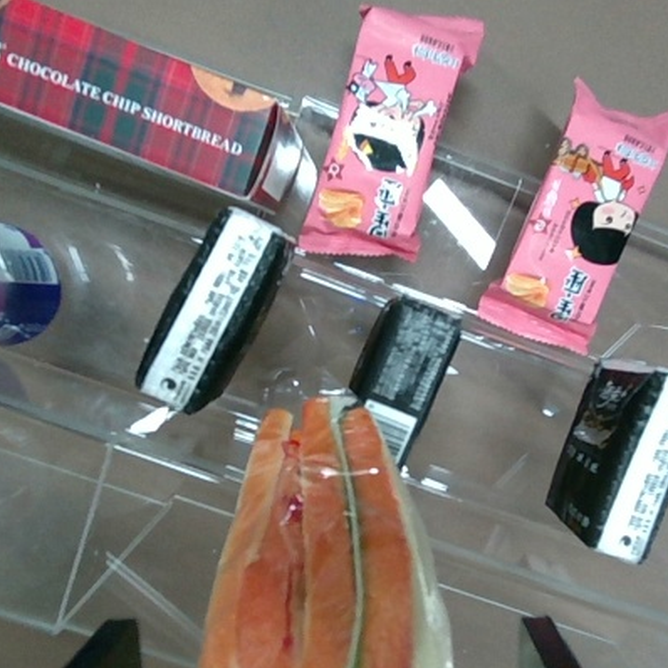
Q: How far left/right, up/down and in/out from the fingertips is the red box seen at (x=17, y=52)?
A: 12.6 centimeters left, 17.3 centimeters up and 10.9 centimeters forward to get there.
